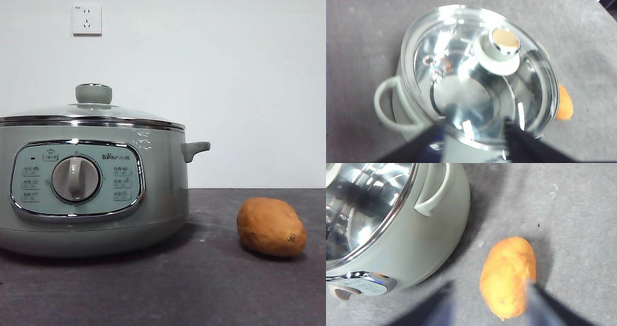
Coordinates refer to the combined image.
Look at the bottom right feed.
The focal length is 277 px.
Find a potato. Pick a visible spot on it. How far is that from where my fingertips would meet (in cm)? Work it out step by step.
Where the fingertips would meet: at (490, 286), depth ≈ 13.4 cm
Potato: at (507, 278), depth ≈ 29.3 cm
Ahead = object depth - fingertip depth = 29.3 - 13.4 = 15.9 cm
Right of the fingertips ≈ 1.8 cm
Down from the fingertips ≈ 2.2 cm
Straight-line distance = √(ahead² + right² + down²) = √(15.9² + 1.8² + 2.2²) = 16.2 cm
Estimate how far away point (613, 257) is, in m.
0.312
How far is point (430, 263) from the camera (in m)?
0.361
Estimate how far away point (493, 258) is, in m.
0.316
